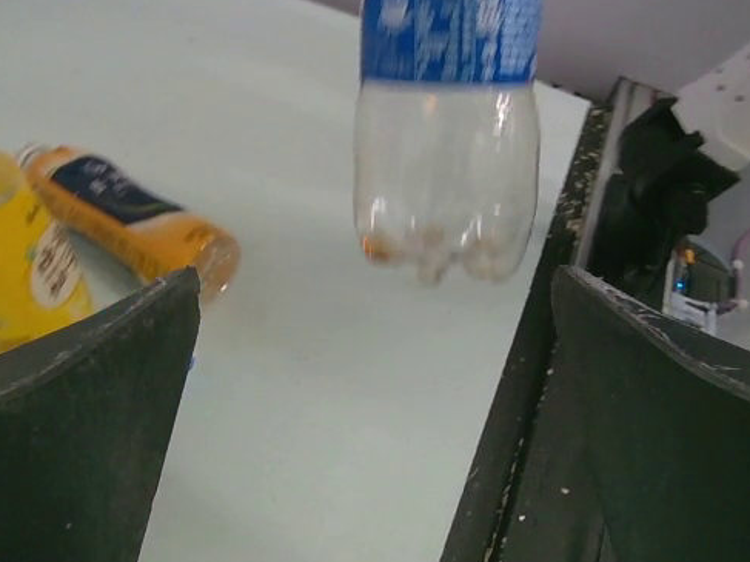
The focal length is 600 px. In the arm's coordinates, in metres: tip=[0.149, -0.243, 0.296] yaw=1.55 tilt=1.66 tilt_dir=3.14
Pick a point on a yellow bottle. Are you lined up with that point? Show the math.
Yellow bottle: pixel (10, 257)
Where the gripper would land if it went straight down: below the image
Error right in the image ≈ -0.177 m
Error up in the image ≈ 0.110 m
Image right, in the arm's axes = (cos(yaw), sin(yaw)) = (cos(1.55), sin(1.55)) = (0.021, 1.000)
Image up, in the arm's axes = (-sin(yaw), cos(yaw)) = (-1.000, 0.021)
Move = error right × image right + error up × image up = -0.177 × (0.021, 1.000) + 0.110 × (-1.000, 0.021) = (-0.114, -0.175) m
Target = tip + move = (0.149, -0.243) + (-0.114, -0.175) = (0.035, -0.418) m
Distance to move = √((-0.114)² + (-0.175)²) = 0.209 m
Lined up (within 0.02 m)? 0.209 ≥ 0.02, so no
